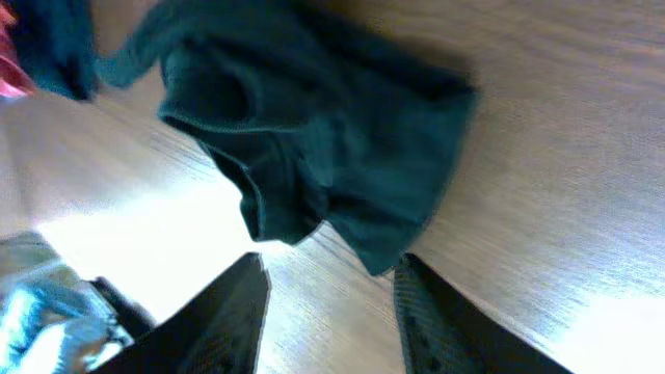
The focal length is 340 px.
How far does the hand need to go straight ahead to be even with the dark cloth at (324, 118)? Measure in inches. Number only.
4.3
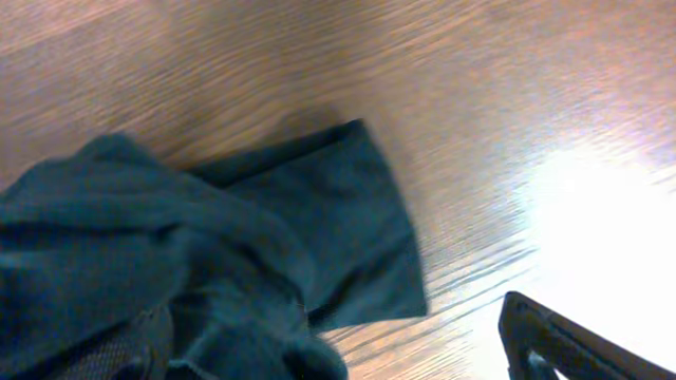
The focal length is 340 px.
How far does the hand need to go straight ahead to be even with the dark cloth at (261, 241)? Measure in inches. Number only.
3.3
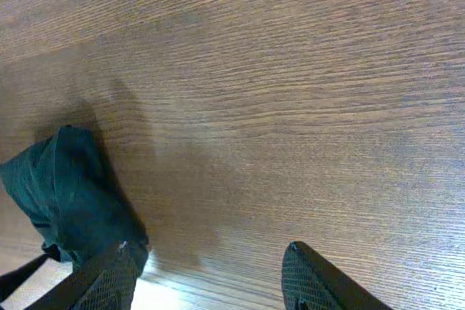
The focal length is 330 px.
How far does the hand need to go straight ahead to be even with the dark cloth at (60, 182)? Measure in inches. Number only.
8.1
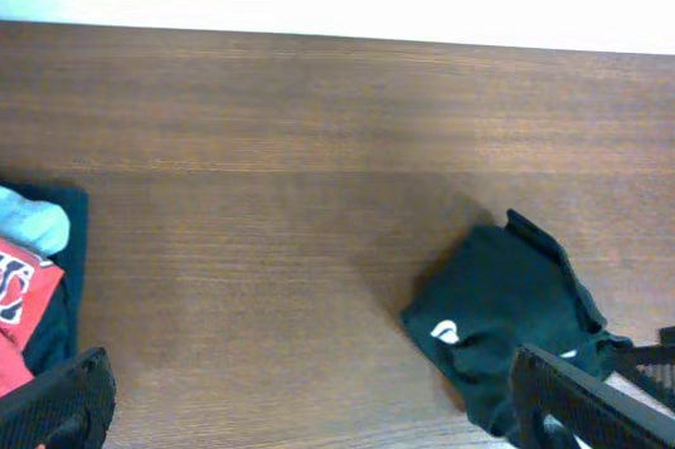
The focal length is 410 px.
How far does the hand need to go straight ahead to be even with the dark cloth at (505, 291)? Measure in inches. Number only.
8.4
